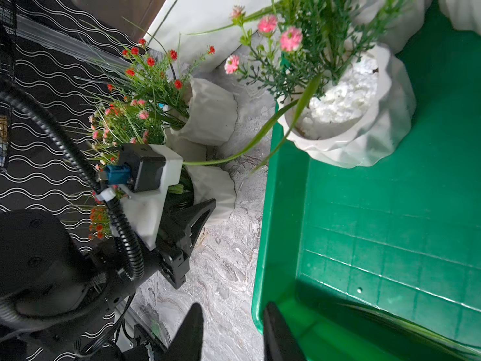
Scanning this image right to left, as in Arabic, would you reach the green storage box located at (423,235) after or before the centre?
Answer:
Before.
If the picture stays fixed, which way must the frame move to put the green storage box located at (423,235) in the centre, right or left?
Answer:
Right.
